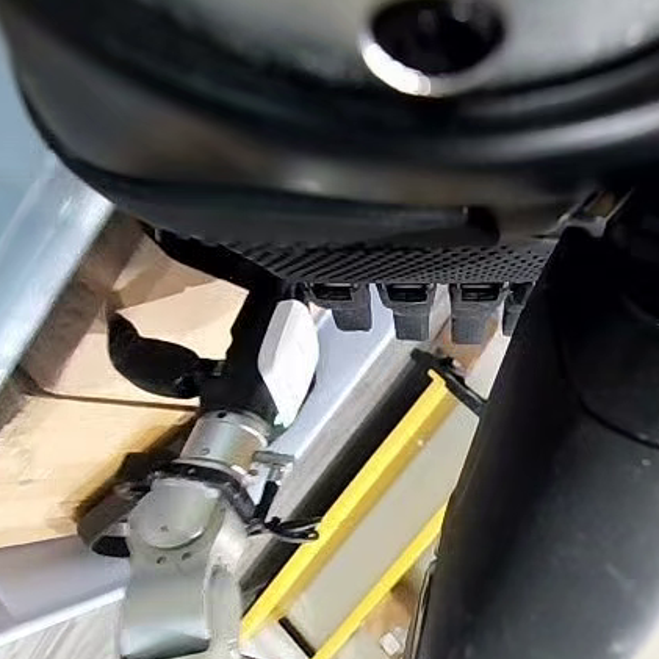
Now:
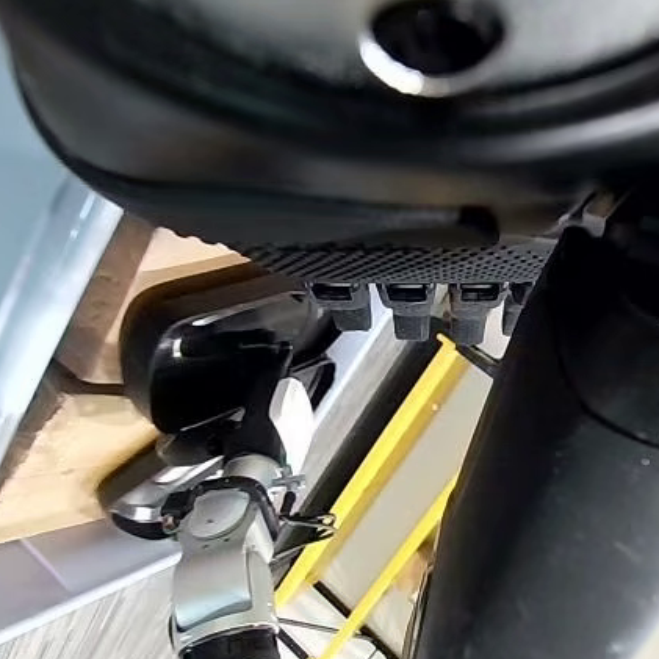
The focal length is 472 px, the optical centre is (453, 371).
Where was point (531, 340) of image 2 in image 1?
on the gripper
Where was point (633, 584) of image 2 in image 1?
on the gripper
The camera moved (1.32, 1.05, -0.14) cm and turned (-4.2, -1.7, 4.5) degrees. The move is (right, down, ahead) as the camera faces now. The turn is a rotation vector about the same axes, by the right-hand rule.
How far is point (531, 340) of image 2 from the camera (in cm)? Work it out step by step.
Same point in image 1: it moves with the camera, so can't triangulate
Depth by eye ≈ 6.5 cm
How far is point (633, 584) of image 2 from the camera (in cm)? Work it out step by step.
Same point in image 1: it moves with the camera, so can't triangulate
Depth by eye ≈ 7.0 cm
